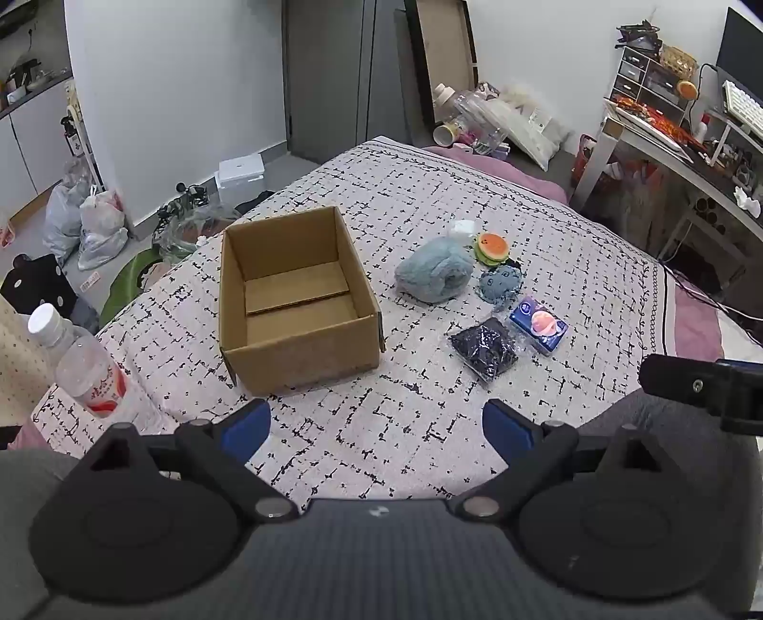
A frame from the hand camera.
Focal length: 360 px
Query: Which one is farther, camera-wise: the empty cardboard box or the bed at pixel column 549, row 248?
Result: the bed
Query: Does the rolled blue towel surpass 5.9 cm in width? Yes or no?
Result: yes
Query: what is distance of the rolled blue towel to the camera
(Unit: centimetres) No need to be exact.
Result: ~42 cm
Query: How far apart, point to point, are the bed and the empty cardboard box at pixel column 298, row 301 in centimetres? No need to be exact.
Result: ~41 cm
